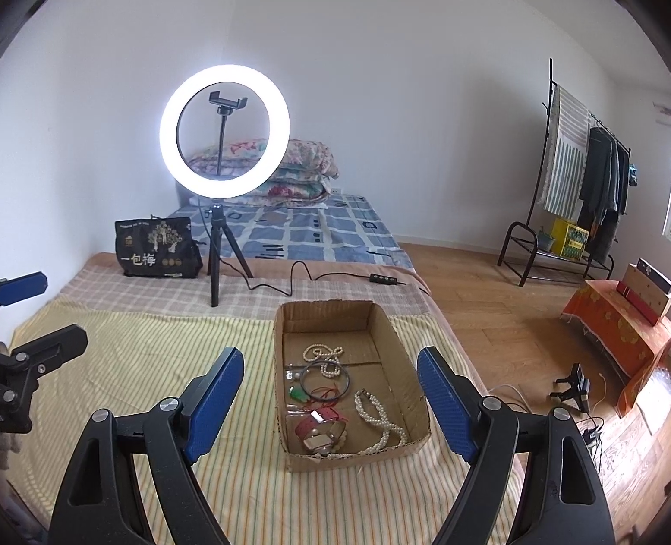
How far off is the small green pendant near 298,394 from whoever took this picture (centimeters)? About 33.1 centimeters.
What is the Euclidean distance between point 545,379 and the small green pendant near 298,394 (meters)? Close to 1.033 meters.
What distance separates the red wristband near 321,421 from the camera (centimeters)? I'd estimate 24.2 centimeters.
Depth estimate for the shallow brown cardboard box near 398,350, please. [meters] I'd say 0.362 meters.
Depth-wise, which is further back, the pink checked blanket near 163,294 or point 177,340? The pink checked blanket near 163,294 is the farther one.
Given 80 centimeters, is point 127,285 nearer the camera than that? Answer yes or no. yes
